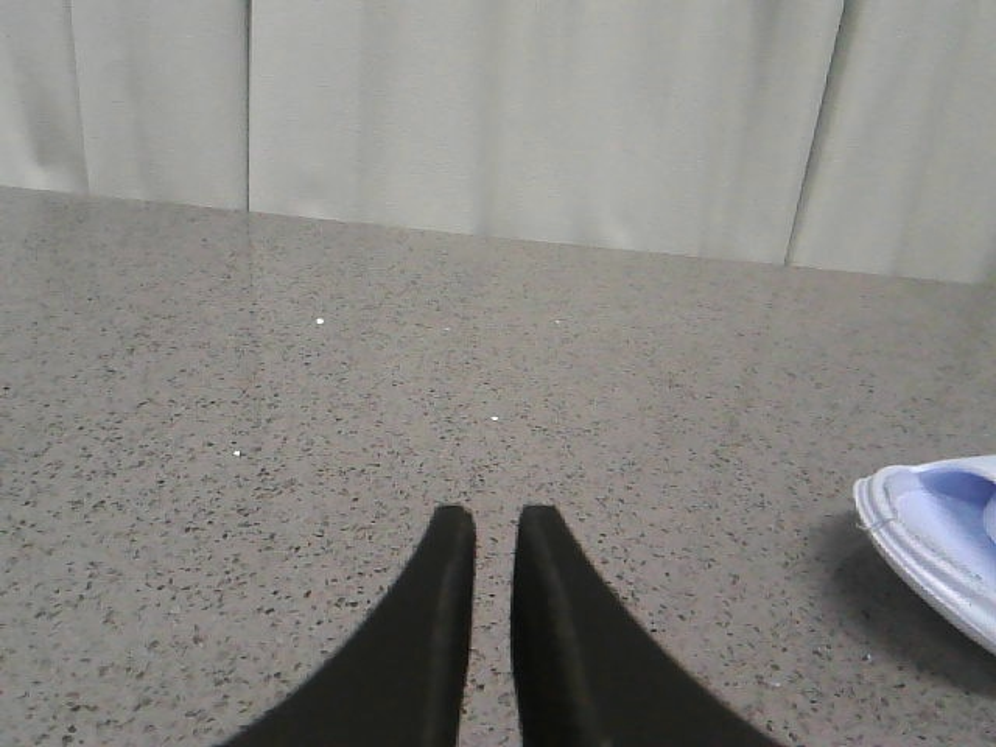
Relative to the gripper, how far over to the left or right is the slipper at x=928, y=514?
[a] 14.8 cm to the right
[b] 14.8 cm to the left
a
Along the line the hand is pointing, how far ahead of the fingertips does the slipper at x=928, y=514 lie?
[a] 5.2 cm
[b] 8.1 cm
[c] 12.6 cm
[d] 19.7 cm
c
